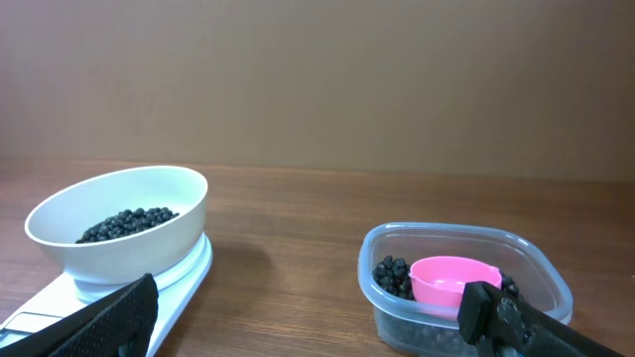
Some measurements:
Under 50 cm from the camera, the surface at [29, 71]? No
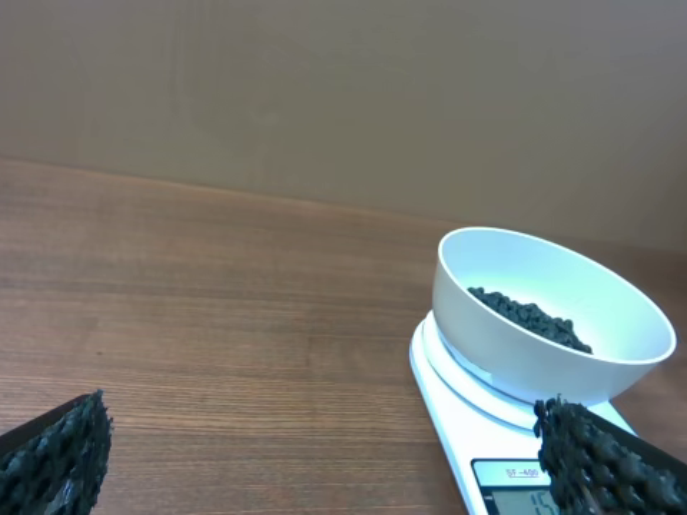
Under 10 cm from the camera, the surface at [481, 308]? No
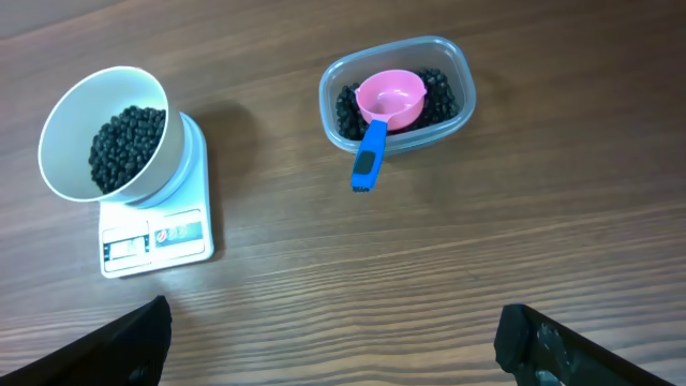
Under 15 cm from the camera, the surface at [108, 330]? Yes
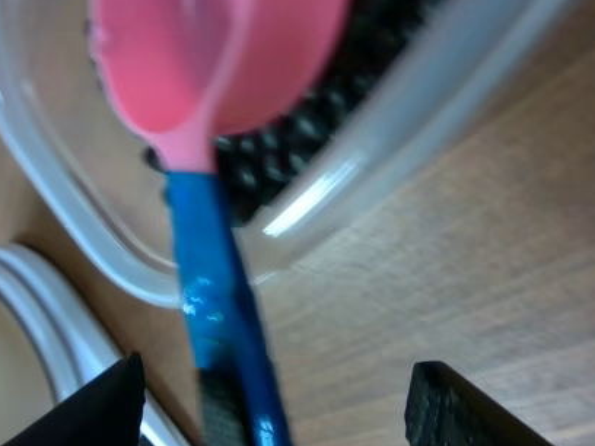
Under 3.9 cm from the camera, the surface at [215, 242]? No
